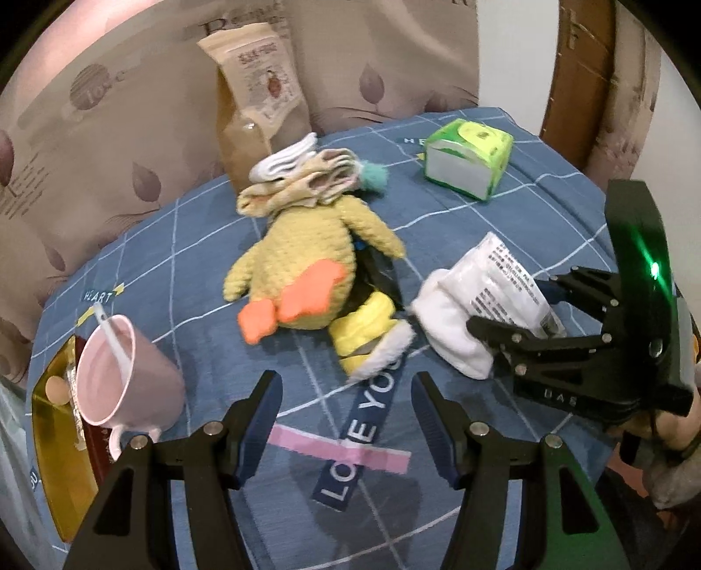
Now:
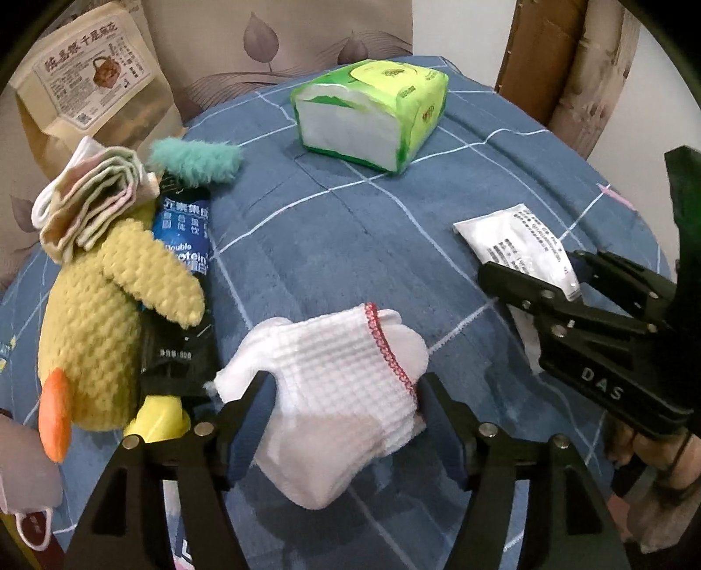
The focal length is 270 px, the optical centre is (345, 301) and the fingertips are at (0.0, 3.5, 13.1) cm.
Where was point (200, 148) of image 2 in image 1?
[367, 165]
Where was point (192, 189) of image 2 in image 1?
[361, 191]
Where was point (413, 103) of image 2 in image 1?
[497, 158]
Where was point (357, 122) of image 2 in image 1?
[467, 168]
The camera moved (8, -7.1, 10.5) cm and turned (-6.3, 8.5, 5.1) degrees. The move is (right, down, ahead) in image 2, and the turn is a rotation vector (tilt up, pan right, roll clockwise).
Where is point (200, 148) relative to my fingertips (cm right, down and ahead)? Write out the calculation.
Same point in image 1: (367, 165)
Lens distortion: too large to triangulate
Depth ~ 15.8 cm
Right of the camera ~ -11.1 cm
Down from the camera ~ -11.6 cm
From the fingertips = (right, down, depth) - fingertips = (-11.1, -11.6, 15.8) - (0.0, 3.5, 13.1) = (-11.1, -15.1, 2.7) cm
Is that point where the fingertips would close? no
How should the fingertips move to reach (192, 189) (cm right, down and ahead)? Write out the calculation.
Same point in image 1: (361, 191)
Lens distortion: too large to triangulate
Depth ~ 17.6 cm
Right of the camera ~ -12.2 cm
Down from the camera ~ -9.0 cm
From the fingertips = (right, down, depth) - fingertips = (-12.2, -9.0, 17.6) - (0.0, 3.5, 13.1) = (-12.2, -12.5, 4.5) cm
Is that point where the fingertips would close? no
